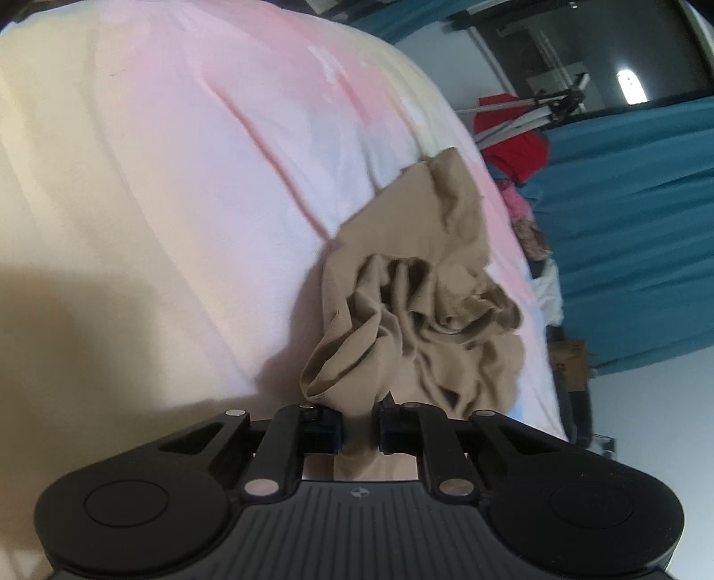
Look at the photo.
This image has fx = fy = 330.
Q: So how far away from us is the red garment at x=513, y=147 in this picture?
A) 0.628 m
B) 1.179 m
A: B
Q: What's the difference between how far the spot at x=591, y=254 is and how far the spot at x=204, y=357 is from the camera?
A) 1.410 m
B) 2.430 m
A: A
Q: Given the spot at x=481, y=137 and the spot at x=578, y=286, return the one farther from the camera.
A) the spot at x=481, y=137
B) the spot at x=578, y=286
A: B
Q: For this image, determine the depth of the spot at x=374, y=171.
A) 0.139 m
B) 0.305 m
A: B
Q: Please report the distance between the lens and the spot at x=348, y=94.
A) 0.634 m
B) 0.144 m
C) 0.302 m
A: C
